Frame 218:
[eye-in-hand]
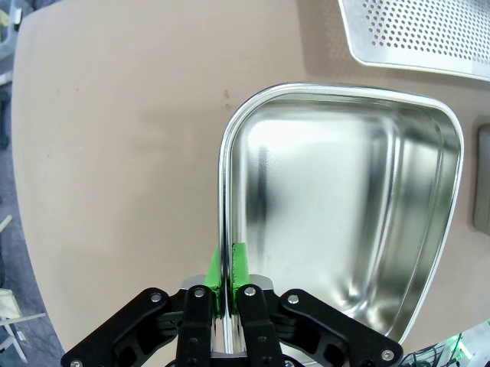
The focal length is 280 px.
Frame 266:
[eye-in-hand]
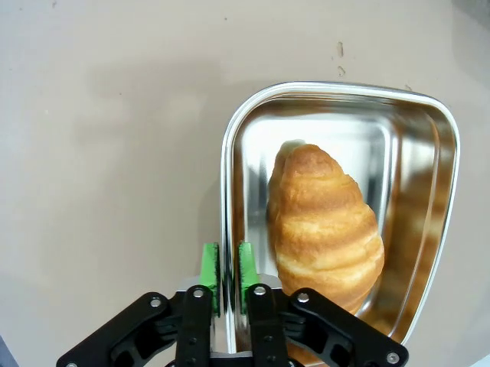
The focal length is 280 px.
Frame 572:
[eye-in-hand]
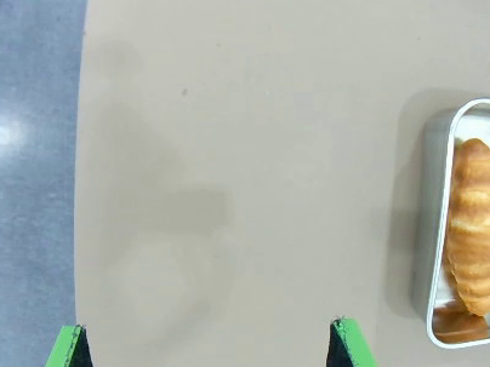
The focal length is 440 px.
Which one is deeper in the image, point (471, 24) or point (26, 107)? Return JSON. {"estimate": "point (26, 107)"}
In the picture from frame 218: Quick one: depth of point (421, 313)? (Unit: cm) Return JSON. {"estimate_cm": 35.7}
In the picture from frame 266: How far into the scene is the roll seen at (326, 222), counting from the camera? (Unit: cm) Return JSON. {"estimate_cm": 13.6}
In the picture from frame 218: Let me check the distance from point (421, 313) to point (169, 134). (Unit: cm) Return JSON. {"estimate_cm": 46.4}
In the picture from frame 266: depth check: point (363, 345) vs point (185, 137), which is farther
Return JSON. {"estimate": "point (185, 137)"}
